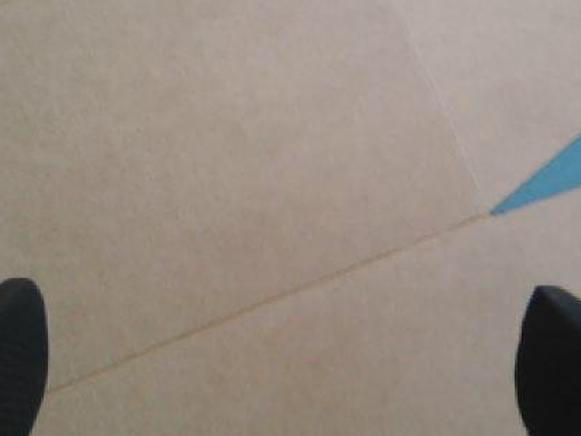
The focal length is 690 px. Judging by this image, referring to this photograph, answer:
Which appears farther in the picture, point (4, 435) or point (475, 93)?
point (475, 93)

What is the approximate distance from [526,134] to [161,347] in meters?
0.198

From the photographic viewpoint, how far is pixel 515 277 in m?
0.320

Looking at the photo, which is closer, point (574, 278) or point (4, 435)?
point (4, 435)

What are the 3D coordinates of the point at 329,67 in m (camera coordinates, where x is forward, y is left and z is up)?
(0.338, -0.019, 0.074)

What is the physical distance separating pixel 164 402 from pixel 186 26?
0.184 m

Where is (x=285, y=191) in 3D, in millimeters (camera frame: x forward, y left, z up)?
(335, 2, 13)

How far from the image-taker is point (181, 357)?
33.4cm

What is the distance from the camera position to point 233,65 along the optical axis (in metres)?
0.343

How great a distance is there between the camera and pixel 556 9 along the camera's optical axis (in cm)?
32.9

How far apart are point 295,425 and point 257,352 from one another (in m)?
0.036

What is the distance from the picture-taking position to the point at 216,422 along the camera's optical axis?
329 mm

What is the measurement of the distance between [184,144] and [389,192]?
103 mm

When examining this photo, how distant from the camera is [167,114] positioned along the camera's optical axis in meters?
0.345

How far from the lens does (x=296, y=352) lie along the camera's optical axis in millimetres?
328

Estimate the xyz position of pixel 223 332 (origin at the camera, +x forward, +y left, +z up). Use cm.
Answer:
(33.3, 3.1, -5.3)

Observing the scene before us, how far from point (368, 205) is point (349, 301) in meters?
0.045

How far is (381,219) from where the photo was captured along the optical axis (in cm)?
32.9

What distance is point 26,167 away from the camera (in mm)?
350
